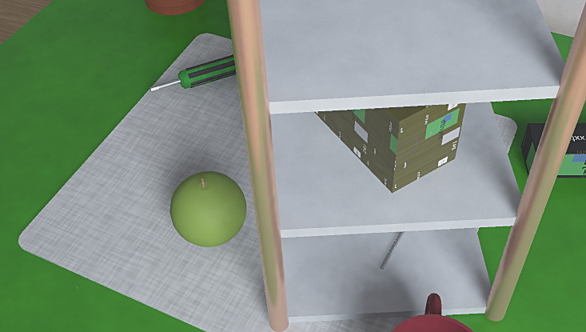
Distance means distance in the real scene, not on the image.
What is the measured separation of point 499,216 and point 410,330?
0.11 meters

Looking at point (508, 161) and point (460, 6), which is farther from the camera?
point (508, 161)

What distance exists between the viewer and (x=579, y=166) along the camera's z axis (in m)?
0.72

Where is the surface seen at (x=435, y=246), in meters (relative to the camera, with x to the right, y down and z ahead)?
(0.136, 0.077, 0.667)

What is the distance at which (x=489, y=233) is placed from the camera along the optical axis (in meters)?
0.69

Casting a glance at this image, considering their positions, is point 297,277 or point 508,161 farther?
point 297,277

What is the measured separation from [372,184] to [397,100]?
0.438ft

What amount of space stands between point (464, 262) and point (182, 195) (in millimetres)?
271

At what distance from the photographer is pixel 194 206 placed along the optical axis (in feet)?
2.11

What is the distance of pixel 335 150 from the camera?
575mm

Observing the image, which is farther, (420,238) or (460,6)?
(420,238)

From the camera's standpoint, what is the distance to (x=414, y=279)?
2.112 ft

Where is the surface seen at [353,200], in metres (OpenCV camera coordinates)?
(0.047, 0.027, 0.540)

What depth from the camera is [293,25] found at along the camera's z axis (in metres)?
0.47

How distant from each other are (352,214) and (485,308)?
0.18 meters

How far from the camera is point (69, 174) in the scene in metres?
0.76

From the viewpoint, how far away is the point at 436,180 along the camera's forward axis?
0.55m
